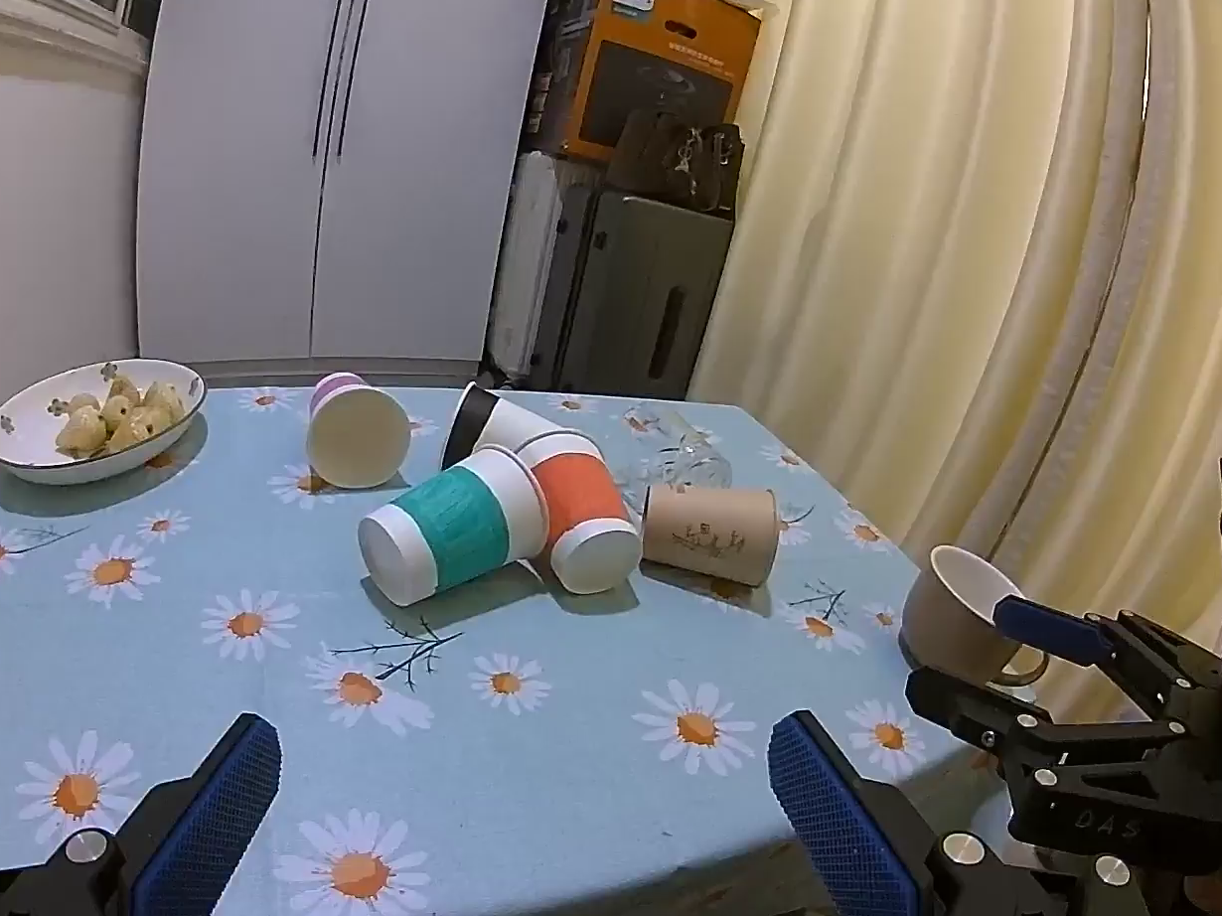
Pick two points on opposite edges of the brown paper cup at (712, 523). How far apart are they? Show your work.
True size ~ 5.9 cm
Opposite edges: (709, 577), (714, 489)
Size in pixels = sqrt((714 - 709)**2 + (577 - 489)**2) = 88 px
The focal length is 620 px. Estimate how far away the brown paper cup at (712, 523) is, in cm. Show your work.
Distance from the camera = focal length * true size / size in pixels = 620 * 5.9 / 88 = 41.6 cm
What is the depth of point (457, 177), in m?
1.41
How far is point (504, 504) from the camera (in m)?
0.34
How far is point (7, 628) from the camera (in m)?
0.26
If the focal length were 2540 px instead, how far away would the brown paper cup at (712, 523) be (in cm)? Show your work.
Distance from the camera = focal length * true size / size in pixels = 2540 * 5.9 / 88 = 170.3 cm
